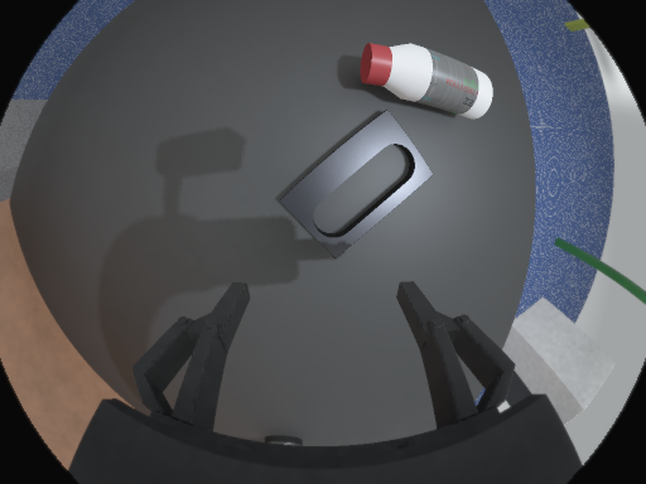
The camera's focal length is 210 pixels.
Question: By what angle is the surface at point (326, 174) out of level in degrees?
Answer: Roughly 0 deg.

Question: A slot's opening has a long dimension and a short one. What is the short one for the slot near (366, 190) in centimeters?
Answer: Roughly 3.0 cm.

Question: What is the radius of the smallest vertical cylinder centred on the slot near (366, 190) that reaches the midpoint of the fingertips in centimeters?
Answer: Roughly 5.9 cm.

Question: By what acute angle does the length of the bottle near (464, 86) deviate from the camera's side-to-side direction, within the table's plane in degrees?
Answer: Roughly 1 deg.

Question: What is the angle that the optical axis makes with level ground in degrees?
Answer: Roughly 69 deg.

